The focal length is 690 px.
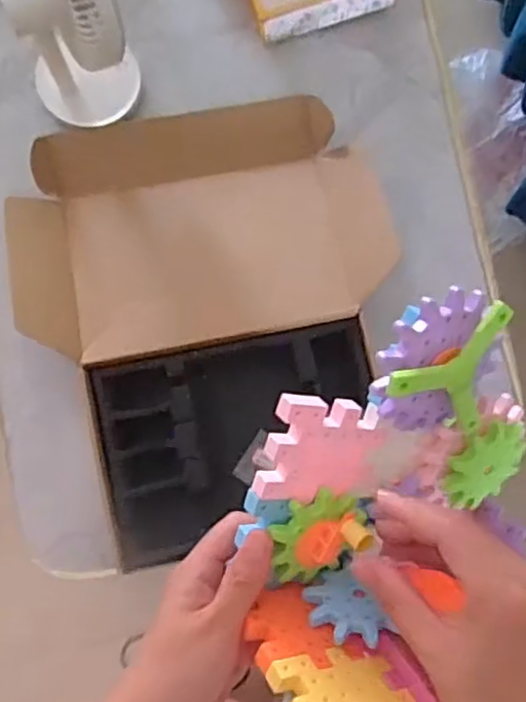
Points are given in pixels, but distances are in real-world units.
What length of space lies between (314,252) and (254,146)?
7.01 inches

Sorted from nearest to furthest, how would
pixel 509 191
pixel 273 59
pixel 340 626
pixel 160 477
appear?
pixel 340 626 < pixel 160 477 < pixel 273 59 < pixel 509 191

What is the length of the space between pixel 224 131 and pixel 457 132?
334 mm

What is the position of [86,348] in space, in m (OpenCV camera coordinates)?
(-0.213, 0.004, 0.888)

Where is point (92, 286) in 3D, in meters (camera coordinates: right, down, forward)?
(-0.211, -0.076, 0.924)

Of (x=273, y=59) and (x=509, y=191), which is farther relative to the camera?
(x=509, y=191)

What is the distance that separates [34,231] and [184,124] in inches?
9.45

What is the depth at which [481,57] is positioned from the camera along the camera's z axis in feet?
4.582

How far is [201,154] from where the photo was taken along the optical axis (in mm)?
988

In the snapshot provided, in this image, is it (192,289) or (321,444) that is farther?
(192,289)

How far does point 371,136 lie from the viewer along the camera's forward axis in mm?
1019

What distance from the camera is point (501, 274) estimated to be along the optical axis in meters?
1.405

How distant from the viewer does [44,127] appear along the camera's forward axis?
0.999m

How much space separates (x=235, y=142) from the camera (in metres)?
0.985

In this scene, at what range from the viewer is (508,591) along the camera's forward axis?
10.53 inches

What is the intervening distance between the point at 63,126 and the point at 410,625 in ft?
2.786

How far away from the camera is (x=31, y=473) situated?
0.932 m

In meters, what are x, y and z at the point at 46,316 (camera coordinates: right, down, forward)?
(-0.260, -0.036, 0.890)

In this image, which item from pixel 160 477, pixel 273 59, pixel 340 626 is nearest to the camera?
pixel 340 626

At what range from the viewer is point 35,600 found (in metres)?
1.344

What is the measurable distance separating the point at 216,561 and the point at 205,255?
656mm

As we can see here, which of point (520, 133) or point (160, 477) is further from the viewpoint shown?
point (520, 133)

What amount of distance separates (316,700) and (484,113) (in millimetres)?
1310
